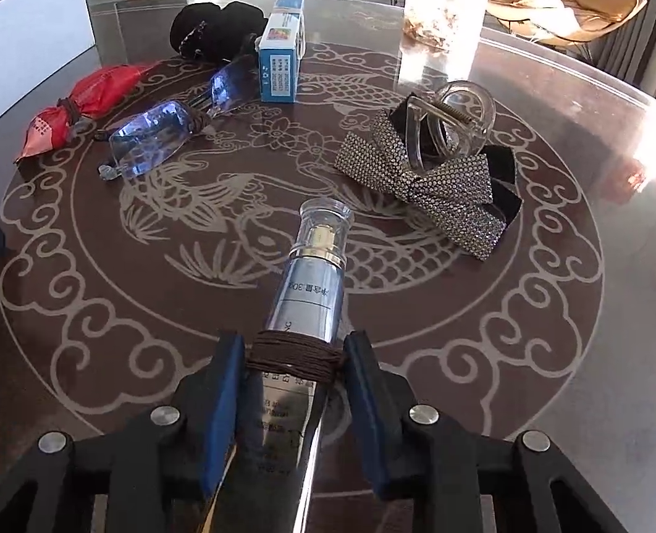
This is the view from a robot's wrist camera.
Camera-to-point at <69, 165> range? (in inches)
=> 6.9 inches
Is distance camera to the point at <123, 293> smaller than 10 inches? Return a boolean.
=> true
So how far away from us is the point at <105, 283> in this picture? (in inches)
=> 5.3 inches
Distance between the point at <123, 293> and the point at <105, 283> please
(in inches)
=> 0.4 inches
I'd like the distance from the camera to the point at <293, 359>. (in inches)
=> 4.1 inches
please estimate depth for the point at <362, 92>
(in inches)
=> 9.4 inches
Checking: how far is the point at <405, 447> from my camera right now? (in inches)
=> 2.7 inches
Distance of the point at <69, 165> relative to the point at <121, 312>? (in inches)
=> 4.5 inches
